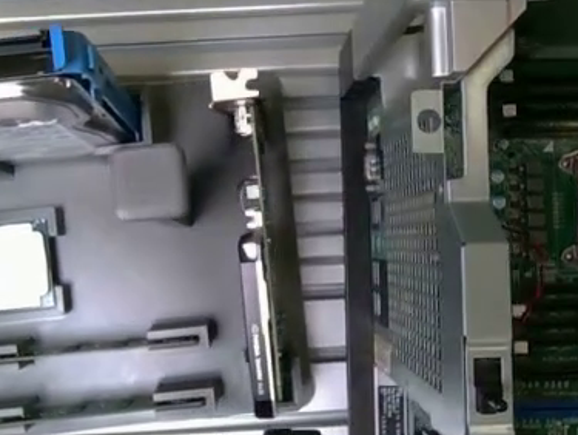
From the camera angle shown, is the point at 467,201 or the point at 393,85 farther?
the point at 393,85

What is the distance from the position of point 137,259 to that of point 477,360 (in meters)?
0.221

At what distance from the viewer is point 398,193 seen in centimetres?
30.7

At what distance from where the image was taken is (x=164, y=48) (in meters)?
0.386

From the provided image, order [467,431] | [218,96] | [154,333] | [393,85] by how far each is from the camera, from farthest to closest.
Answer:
[154,333]
[393,85]
[218,96]
[467,431]

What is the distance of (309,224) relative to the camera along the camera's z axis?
0.386 metres

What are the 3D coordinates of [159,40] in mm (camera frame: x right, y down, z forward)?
(-84, -114, 386)

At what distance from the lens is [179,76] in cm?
38.5

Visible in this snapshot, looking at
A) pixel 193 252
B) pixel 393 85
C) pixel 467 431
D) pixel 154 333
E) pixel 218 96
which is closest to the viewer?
pixel 467 431

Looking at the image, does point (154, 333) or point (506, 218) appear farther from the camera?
point (506, 218)

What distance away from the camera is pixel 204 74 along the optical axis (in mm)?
388

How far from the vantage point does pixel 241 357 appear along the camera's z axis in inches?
14.51

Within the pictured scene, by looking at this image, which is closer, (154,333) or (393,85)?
(393,85)

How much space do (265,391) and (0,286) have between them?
0.172 m

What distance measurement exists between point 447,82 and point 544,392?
22.7 cm

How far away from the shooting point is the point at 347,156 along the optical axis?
14.71 inches

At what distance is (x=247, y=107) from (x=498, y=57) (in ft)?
0.373

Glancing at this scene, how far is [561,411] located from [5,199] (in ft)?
1.174

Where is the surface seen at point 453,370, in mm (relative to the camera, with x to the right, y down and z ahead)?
(60, 56, 226)

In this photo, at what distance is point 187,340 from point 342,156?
0.478ft

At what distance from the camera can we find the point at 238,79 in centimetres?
24.9

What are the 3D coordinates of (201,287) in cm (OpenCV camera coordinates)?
(-5.4, 4.3, 36.9)

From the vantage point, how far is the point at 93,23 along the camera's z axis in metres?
0.384
